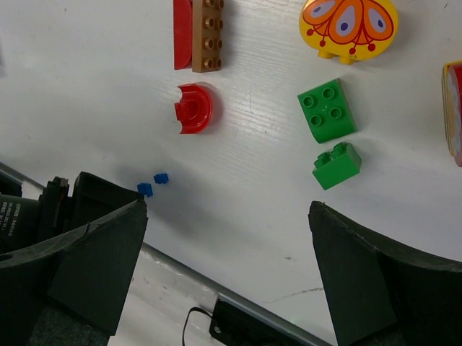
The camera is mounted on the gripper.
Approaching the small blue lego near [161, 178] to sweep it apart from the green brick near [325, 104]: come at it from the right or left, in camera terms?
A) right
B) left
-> A
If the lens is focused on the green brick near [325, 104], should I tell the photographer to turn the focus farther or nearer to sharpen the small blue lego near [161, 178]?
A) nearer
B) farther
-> B
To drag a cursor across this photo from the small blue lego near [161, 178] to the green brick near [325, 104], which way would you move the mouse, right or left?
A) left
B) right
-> B
